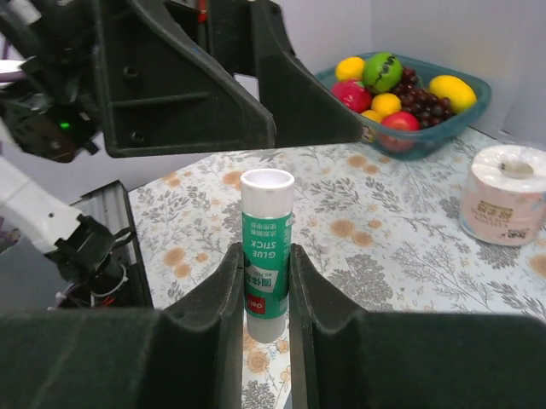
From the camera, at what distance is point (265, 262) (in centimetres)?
12.6

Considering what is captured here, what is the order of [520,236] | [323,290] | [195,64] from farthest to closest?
[520,236]
[195,64]
[323,290]

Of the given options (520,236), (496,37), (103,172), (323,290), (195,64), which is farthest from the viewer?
(103,172)

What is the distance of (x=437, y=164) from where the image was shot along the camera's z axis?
635 mm

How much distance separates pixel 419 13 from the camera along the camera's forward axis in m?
0.72

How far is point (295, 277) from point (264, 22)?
0.572 feet

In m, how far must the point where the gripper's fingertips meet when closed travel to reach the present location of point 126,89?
0.10

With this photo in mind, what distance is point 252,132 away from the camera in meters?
0.13

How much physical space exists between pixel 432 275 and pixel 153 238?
0.49m

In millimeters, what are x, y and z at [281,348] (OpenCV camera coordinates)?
(11, 189, 451)

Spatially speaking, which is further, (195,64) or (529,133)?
(529,133)

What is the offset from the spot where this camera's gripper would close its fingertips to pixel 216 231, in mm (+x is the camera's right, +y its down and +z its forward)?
(-106, 24, 481)

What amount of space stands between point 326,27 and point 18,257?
0.86 meters

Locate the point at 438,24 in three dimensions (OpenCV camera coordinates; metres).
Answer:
(0.344, -0.385, 0.693)

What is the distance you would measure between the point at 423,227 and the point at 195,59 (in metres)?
0.50

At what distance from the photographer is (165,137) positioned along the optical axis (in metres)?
0.16

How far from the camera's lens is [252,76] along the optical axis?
229 mm

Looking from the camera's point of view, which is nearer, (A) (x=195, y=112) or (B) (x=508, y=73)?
(A) (x=195, y=112)

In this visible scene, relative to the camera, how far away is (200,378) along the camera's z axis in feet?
0.17

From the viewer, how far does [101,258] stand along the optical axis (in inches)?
19.87

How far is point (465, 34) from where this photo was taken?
64.7cm

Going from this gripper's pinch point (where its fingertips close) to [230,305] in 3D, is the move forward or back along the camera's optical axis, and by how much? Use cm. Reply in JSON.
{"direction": "back", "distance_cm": 6.6}

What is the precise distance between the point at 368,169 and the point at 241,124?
570 mm

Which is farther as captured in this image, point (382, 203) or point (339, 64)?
point (339, 64)

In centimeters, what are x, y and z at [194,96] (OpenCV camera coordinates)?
(-3.3, -4.7, 14.1)

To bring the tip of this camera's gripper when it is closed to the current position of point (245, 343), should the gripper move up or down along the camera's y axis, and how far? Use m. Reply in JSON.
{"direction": "down", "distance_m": 0.017}

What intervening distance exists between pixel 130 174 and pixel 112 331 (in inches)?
33.58
